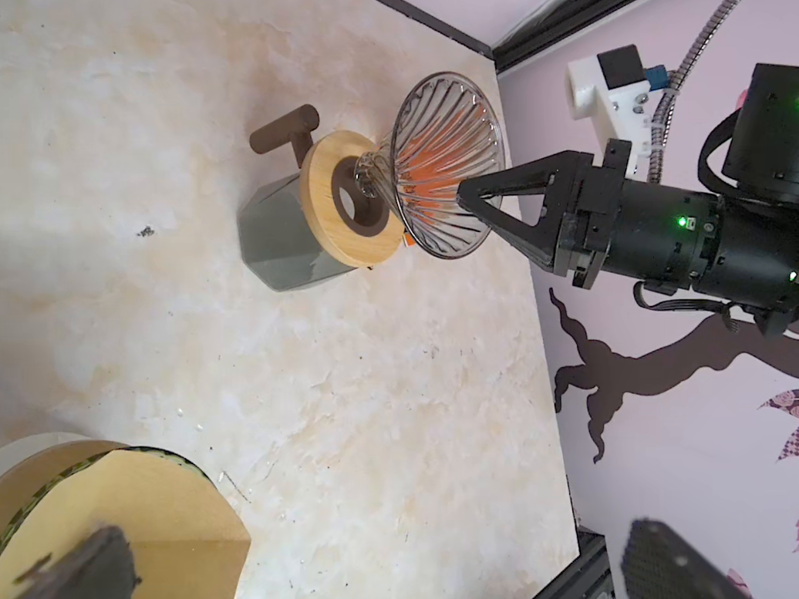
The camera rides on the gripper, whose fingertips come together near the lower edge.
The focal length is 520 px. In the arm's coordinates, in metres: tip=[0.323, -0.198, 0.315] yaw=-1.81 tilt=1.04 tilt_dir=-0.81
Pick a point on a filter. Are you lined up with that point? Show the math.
Filter: at (141, 519)
Going straight down, the gripper lands at: (15, 494)
Error right in the image ≈ 0.028 m
Error up in the image ≈ -0.006 m
Image right, in the arm's axes = (cos(yaw), sin(yaw)) = (cos(-1.81), sin(-1.81)) = (-0.237, -0.972)
Image up, in the arm's axes = (-sin(yaw), cos(yaw)) = (0.972, -0.237)
Move = error right * image right + error up * image up = 0.028 * (-0.237, -0.972) + (-0.006) * (0.972, -0.237) = (-0.012, -0.026) m
Target = tip + move = (0.323, -0.198) + (-0.012, -0.026) = (0.311, -0.224) m
Length of the move = sqrt((-0.012)^2 + (-0.026)^2) = 0.029 m
Lined up (within 0.02 m)? 0.029 >= 0.02, so no
